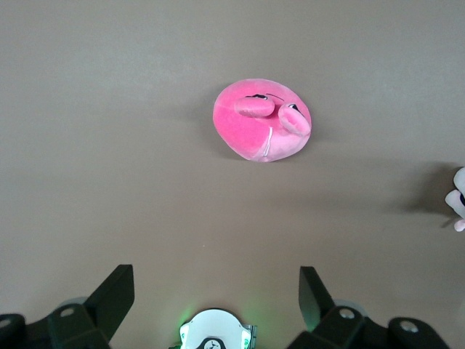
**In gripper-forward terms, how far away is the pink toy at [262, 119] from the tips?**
Approx. 30.9 cm

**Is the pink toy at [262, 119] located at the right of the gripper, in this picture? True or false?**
True

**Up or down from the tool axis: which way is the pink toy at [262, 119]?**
Up

